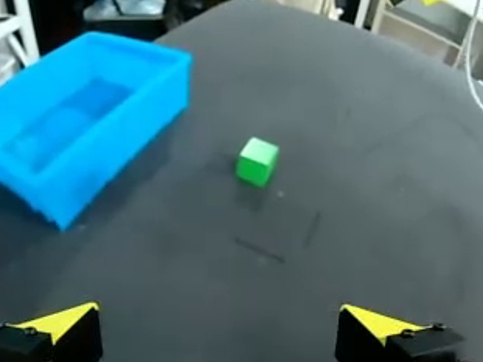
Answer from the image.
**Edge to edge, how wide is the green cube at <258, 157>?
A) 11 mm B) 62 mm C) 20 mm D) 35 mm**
D

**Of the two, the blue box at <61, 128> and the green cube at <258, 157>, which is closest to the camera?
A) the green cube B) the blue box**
A

